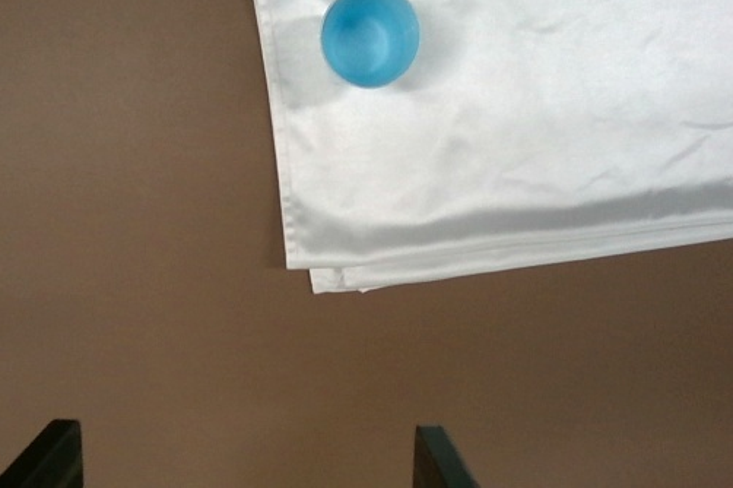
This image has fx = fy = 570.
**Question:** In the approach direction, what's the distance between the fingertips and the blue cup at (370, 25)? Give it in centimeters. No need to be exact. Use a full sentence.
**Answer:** Measured along the approach axis, the fingertips are short of the blue cup at (370, 25) by 30 centimeters.

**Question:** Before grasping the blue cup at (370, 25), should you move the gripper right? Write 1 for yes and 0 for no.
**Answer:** 1

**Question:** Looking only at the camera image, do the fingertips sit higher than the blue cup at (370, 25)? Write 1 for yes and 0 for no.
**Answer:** 0.

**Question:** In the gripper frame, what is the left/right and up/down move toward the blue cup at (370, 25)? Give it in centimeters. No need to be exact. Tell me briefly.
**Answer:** You'd move 8 centimeters right and 20 centimeters up.

